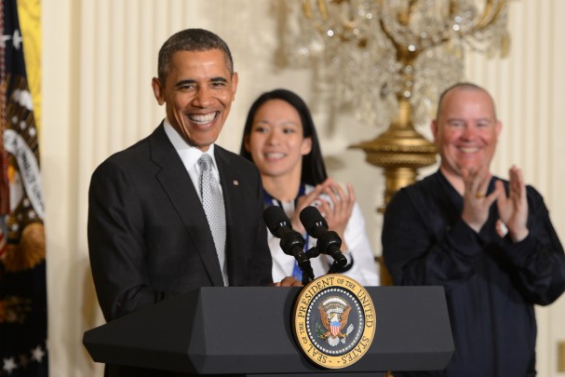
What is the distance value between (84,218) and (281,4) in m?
1.54

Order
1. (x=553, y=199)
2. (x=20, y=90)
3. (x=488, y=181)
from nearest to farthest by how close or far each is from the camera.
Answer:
(x=488, y=181)
(x=20, y=90)
(x=553, y=199)

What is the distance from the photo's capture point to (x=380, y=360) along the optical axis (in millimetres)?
4332

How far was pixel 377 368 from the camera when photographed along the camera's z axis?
4340mm

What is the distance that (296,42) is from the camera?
984cm

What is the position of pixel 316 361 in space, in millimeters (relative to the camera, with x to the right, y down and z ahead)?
(66, 332, 4195)

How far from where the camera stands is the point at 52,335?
953 cm

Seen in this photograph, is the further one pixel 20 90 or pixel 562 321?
pixel 562 321

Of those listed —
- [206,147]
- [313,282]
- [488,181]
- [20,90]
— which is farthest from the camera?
[20,90]

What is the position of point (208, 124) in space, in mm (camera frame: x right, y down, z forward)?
(-176, -152, 5156)

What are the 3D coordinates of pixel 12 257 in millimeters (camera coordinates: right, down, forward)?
(-1100, 281, 8909)

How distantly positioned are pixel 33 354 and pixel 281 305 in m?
4.87

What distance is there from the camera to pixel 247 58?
403 inches

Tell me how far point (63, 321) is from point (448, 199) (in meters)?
2.70

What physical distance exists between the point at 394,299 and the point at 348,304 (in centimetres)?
19

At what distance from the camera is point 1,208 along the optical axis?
348 inches

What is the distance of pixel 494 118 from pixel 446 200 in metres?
0.33

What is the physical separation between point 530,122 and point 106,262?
6.38 m

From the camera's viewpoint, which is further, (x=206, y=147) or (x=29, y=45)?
(x=29, y=45)

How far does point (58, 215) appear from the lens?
31.5ft

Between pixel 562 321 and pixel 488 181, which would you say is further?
pixel 562 321

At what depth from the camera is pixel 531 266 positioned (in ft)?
22.9

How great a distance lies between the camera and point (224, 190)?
532cm
